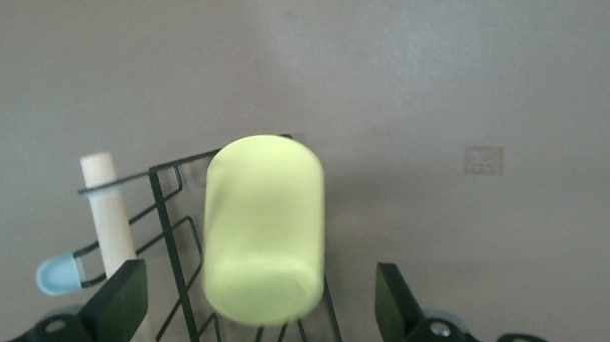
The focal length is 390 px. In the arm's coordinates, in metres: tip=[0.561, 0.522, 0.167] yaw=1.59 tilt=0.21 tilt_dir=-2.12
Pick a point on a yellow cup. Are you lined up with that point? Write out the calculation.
Yellow cup: pixel (265, 229)
Spot straight below the gripper: (269, 262)
Error right in the image ≈ -0.004 m
Error up in the image ≈ 0.013 m
Image right, in the arm's axes = (cos(yaw), sin(yaw)) = (cos(1.59), sin(1.59)) = (-0.019, 1.000)
Image up, in the arm's axes = (-sin(yaw), cos(yaw)) = (-1.000, -0.019)
Move = error right × image right + error up × image up = -0.004 × (-0.019, 1.000) + 0.013 × (-1.000, -0.019) = (-0.013, -0.004) m
Goal = tip + move = (0.561, 0.522) + (-0.013, -0.004) = (0.548, 0.518) m
Distance to move = √((-0.013)² + (-0.004)²) = 0.014 m
Lined up (within 0.02 m)? 0.014 < 0.02, so yes
